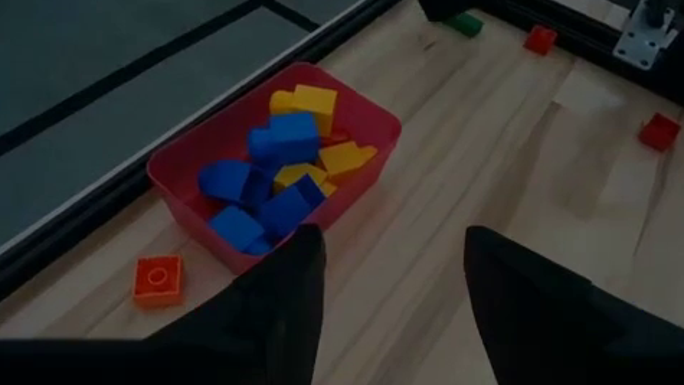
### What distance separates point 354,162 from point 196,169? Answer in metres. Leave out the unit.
0.136

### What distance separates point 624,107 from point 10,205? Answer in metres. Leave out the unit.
1.545

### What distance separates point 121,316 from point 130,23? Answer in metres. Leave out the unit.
1.901

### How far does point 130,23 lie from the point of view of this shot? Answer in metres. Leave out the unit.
1.924

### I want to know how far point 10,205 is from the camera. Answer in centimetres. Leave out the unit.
137.1

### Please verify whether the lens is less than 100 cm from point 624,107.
Yes.

